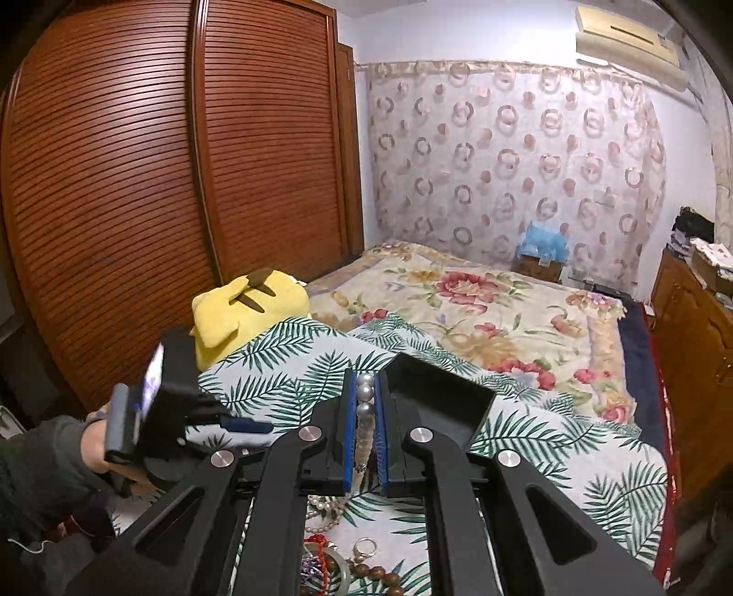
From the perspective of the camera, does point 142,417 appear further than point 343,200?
No

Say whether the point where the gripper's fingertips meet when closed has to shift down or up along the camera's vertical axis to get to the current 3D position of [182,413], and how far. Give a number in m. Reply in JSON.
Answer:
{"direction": "down", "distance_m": 0.034}

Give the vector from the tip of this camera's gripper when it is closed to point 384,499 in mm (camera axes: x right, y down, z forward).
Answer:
(18, 151, 104)

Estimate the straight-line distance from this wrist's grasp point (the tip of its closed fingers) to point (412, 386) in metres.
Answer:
0.23

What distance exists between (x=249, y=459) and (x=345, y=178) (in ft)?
4.64

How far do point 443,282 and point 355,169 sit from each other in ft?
4.43

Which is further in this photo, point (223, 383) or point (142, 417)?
point (223, 383)

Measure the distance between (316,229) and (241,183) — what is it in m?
0.45

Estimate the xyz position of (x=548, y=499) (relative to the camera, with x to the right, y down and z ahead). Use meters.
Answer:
(0.047, 0.048, 0.048)

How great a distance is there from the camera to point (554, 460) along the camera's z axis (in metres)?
0.23

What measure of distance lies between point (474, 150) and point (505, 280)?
108.5cm

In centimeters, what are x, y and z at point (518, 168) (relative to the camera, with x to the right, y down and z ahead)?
(104.9, -95.8, 154.3)

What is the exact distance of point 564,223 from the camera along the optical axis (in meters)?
1.52

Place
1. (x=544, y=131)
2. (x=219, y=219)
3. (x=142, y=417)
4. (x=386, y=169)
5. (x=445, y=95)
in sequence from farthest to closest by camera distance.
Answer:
(x=386, y=169)
(x=445, y=95)
(x=544, y=131)
(x=219, y=219)
(x=142, y=417)

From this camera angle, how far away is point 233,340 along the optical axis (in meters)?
0.66

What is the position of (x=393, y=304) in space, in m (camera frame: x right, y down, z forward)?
(0.108, -0.019, 1.078)

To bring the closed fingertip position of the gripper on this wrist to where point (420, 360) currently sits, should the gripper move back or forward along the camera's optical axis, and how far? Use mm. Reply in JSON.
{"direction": "forward", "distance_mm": 193}

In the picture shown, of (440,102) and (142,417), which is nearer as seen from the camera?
(142,417)

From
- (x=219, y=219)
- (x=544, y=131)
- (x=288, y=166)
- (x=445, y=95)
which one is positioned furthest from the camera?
(x=445, y=95)

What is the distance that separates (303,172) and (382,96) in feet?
4.41

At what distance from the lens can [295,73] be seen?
0.84 meters

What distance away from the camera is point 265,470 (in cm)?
6.2

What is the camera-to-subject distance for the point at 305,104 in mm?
954

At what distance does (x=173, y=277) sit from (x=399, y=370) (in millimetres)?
816

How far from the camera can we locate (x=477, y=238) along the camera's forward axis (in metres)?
1.95

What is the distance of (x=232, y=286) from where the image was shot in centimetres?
72.1

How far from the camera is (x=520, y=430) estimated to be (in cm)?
27.6
